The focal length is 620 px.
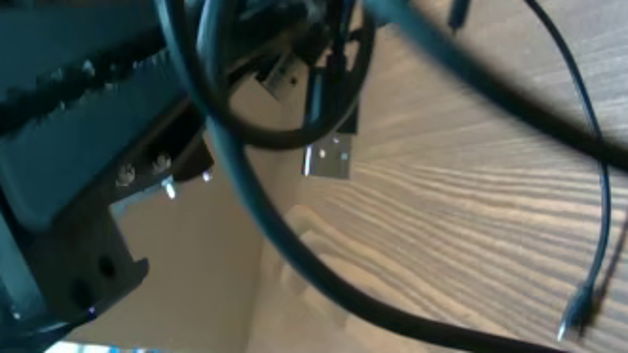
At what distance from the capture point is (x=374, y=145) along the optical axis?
555 millimetres

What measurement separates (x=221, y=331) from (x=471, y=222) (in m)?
0.534

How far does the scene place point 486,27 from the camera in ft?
1.364

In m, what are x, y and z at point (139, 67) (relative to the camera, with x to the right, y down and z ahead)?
(-0.038, -0.024, 0.131)

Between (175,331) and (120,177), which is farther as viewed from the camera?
(175,331)

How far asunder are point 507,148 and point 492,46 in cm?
7.6

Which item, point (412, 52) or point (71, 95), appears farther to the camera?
point (412, 52)

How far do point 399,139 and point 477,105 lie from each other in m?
0.109

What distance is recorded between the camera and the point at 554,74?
0.344m

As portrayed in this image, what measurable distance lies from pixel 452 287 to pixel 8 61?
12.99 inches

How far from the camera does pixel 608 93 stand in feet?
0.998

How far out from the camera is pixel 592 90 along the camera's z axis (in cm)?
31.4

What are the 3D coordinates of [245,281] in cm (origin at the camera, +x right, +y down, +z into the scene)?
(-9.6, 14.5, 84.6)

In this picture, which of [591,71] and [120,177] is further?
[591,71]

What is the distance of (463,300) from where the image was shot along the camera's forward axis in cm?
38.5

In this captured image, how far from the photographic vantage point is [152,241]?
81.7 cm

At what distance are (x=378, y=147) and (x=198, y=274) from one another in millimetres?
392

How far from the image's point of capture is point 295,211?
0.744 metres

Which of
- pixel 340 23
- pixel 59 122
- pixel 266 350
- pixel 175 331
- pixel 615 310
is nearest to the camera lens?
pixel 59 122

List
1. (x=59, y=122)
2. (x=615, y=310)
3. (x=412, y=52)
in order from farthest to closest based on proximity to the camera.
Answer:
1. (x=412, y=52)
2. (x=615, y=310)
3. (x=59, y=122)

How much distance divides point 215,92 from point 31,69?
4.0 cm

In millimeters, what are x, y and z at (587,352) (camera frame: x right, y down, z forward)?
(124, 80, 289)

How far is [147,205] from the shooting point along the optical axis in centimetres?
81.5
